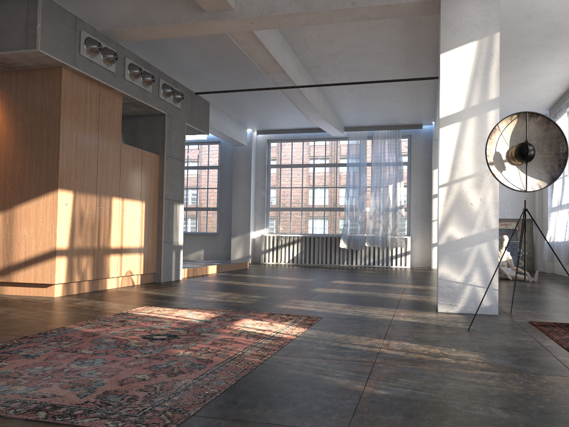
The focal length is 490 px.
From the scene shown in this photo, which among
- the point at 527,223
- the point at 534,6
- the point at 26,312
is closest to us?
the point at 26,312

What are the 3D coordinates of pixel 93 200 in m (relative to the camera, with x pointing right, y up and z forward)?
(-2.74, 0.31, 6.35)

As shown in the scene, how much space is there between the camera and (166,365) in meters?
2.76

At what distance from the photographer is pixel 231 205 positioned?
15173 millimetres

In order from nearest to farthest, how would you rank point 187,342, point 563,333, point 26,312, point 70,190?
point 187,342, point 563,333, point 26,312, point 70,190

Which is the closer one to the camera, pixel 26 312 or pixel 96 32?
pixel 26 312

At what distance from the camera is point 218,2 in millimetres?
5735

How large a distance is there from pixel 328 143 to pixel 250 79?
4840 millimetres

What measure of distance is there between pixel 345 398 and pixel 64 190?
4.85m

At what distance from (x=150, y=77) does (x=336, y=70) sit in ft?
12.1

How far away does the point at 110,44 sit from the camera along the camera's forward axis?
21.3ft

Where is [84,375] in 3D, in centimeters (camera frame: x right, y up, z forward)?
(-113, -78, 252)

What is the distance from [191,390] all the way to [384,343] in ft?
5.24

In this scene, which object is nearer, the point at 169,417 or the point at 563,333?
the point at 169,417

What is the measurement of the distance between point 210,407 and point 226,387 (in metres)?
0.27

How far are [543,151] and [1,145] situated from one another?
6.05 m

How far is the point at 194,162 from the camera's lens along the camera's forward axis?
15491 millimetres

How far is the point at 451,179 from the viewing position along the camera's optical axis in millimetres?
5096

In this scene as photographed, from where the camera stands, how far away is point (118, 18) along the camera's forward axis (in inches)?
247

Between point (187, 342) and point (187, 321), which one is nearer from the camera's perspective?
point (187, 342)

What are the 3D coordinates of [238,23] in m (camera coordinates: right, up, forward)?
(-0.82, 2.46, 6.02)

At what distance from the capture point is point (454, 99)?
16.8 ft

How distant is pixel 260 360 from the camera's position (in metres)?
2.92
